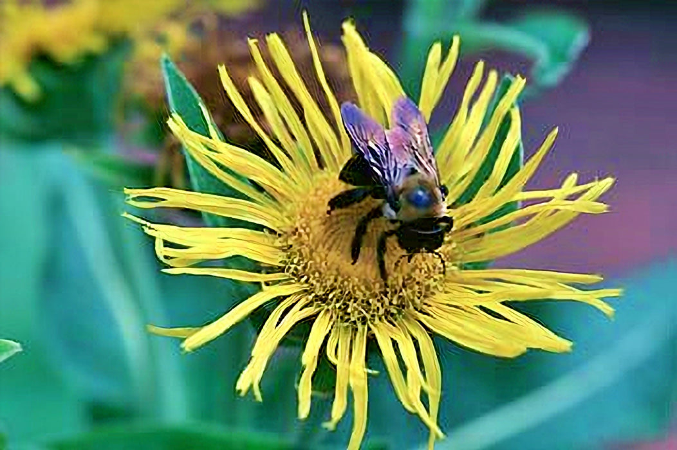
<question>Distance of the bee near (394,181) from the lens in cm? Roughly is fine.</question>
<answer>24cm</answer>
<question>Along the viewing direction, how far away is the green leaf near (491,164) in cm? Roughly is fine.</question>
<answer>25cm</answer>
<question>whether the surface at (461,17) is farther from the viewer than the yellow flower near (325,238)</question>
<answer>Yes</answer>
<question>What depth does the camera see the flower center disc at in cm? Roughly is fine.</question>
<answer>25cm</answer>
